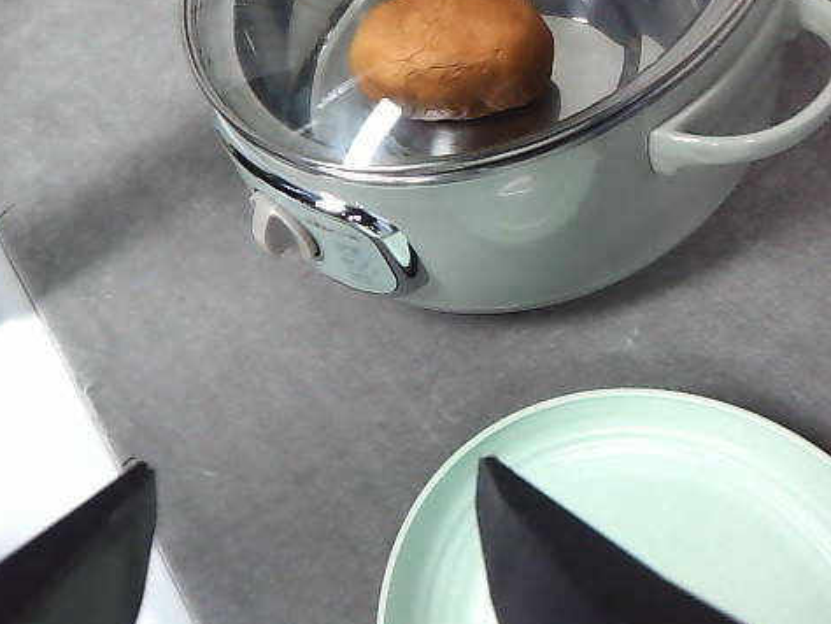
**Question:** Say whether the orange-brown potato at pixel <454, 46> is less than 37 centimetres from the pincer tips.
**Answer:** Yep.

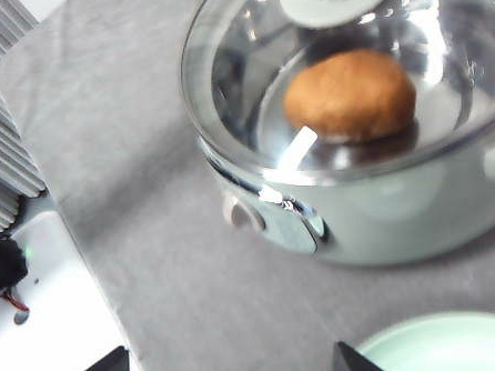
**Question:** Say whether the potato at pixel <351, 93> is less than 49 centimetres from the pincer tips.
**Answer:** Yep.

